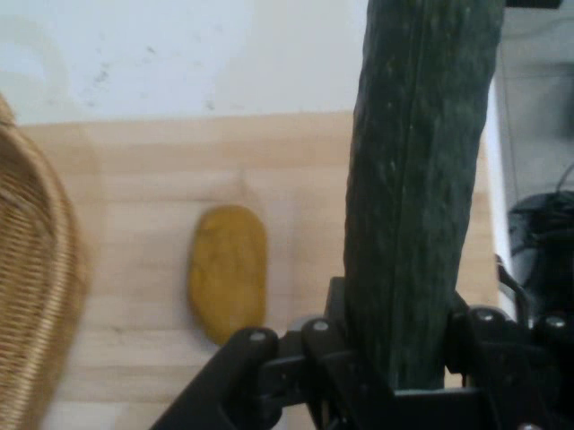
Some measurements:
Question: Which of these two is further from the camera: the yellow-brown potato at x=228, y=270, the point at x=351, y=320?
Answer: The yellow-brown potato at x=228, y=270.

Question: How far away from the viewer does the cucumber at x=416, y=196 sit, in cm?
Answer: 13.0 cm.

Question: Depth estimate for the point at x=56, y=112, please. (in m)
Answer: 0.453 m.

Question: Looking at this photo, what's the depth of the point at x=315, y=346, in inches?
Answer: 4.9 in.

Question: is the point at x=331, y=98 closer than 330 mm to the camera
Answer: No.

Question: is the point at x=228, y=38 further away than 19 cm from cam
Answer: Yes.

